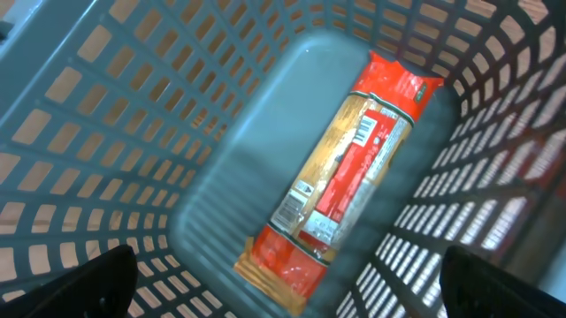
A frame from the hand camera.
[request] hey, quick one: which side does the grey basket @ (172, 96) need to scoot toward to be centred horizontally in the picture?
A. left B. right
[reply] B
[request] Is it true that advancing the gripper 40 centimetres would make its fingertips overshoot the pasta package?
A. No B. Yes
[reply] B
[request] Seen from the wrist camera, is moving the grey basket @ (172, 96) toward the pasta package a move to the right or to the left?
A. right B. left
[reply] A
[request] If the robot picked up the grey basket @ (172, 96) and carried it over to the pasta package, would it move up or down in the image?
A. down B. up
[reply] A
